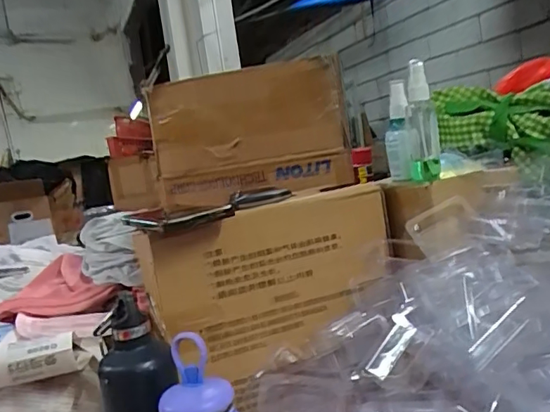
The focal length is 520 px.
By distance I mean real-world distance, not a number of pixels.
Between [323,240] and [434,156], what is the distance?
0.546ft

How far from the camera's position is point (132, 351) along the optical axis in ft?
1.576

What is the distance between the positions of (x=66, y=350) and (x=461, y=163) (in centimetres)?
50.4

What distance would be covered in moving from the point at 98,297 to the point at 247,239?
0.250 metres

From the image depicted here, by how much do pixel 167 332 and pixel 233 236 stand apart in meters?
0.138

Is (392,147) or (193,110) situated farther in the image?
(193,110)

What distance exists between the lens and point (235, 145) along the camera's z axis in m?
0.886

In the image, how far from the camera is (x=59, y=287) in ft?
2.381

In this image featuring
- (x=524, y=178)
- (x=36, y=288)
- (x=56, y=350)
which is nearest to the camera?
(x=56, y=350)

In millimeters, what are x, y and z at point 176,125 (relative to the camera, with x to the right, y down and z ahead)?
(-171, -140, 898)

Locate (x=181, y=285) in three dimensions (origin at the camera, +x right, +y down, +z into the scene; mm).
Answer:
(-102, 87, 565)

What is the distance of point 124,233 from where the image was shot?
0.687m

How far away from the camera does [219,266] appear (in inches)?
22.46

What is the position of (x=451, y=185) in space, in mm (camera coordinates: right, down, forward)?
(203, -24, 594)

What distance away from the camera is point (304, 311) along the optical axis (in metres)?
0.607

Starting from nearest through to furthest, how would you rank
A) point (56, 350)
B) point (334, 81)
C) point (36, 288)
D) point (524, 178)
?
point (56, 350)
point (524, 178)
point (36, 288)
point (334, 81)

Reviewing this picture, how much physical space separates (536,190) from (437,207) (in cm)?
10.8

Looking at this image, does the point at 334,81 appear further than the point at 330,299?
Yes

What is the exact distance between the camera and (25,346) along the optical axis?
0.490 metres

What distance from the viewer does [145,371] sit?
0.477 metres

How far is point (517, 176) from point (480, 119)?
0.387 ft

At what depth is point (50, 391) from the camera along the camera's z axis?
0.544 m
